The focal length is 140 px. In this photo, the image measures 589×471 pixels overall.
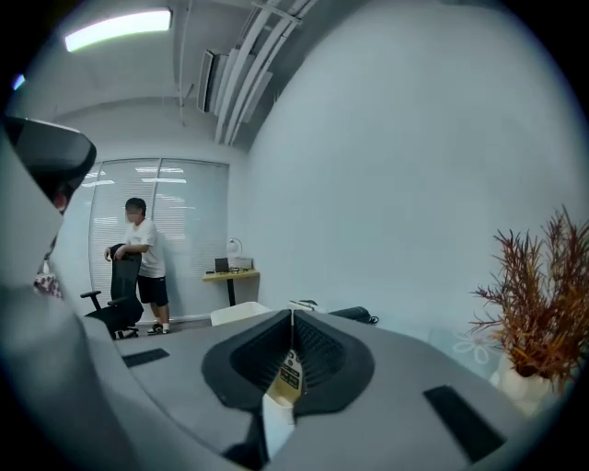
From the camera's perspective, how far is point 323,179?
0.664m

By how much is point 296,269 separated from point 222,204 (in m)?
1.666

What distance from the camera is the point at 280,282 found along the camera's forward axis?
42.92 inches

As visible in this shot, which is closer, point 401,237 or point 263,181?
point 401,237

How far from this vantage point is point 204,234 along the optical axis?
1.766 metres

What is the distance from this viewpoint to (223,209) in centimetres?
191.7

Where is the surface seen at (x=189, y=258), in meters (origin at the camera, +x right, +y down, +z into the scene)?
(-1.425, 0.225, 1.633)

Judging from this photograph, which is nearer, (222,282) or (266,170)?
(266,170)

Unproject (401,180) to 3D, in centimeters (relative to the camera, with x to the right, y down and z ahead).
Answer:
(34.3, -19.4, 35.8)

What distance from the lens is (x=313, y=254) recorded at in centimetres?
74.4

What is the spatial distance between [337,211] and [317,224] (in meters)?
0.148

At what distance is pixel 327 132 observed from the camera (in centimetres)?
61.8

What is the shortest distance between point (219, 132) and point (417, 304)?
272.8cm

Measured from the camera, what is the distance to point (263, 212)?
1.394 m

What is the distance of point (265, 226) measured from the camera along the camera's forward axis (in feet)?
4.409

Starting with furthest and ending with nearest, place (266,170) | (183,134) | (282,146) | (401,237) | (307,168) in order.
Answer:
(183,134) → (266,170) → (282,146) → (307,168) → (401,237)

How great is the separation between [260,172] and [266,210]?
1.739 ft

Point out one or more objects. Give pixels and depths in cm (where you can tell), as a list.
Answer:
- remote (289, 375)
- person (142, 268)
- office chair (114, 311)
- small desk (230, 276): 140.8 cm
